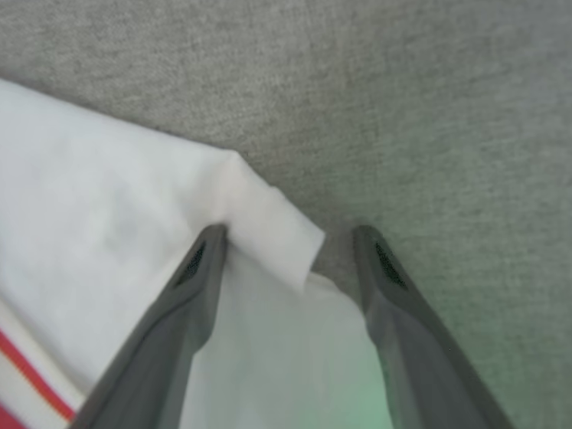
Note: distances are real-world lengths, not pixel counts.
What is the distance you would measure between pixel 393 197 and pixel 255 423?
0.08 metres

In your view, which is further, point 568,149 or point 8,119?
point 8,119

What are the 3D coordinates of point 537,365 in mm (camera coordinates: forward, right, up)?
(96, 65, -39)

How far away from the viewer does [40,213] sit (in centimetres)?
11.6

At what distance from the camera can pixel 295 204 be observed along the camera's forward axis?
107 millimetres

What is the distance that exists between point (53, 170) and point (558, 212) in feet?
0.46

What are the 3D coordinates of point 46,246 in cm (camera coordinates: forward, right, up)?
(11.6, -7.5, -1.0)

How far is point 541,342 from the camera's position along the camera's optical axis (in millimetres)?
95

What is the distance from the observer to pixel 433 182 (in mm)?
97

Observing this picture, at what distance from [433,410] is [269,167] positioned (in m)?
0.07

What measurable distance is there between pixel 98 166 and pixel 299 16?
72mm

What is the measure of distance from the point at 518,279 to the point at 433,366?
41 mm

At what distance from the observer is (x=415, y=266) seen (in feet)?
0.33

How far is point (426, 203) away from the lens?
0.322ft

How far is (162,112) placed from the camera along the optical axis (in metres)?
0.11

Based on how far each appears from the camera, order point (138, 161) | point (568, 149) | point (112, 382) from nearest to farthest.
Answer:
point (112, 382), point (568, 149), point (138, 161)

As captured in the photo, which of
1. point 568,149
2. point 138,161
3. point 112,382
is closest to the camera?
point 112,382

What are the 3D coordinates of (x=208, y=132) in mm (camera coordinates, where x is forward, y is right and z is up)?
(107, -22, 23)

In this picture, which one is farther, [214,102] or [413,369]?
[214,102]

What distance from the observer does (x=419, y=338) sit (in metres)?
0.08

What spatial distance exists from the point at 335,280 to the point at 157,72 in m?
0.08

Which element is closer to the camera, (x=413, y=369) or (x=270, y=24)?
(x=413, y=369)

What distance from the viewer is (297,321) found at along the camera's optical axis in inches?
4.17
